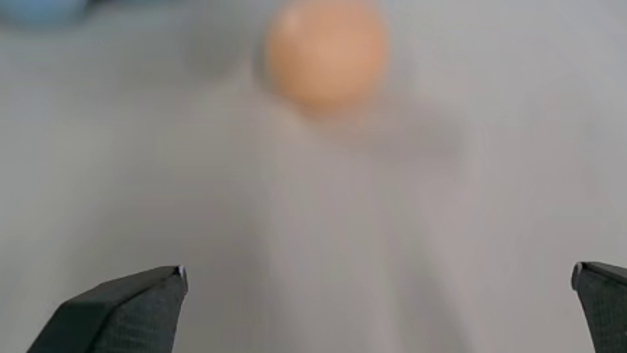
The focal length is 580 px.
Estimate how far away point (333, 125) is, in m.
0.22
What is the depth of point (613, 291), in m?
0.09
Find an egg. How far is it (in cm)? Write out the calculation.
Location: (327, 38)
Endpoints: (265, 51), (387, 51)
Apparent size = 387 - 265 = 122 px
Real size ≈ 4.4 cm
Depth = focal length · real size / apparent size = 580 · 4.4 / 122 = 20.9 cm
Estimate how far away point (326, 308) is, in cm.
15.5
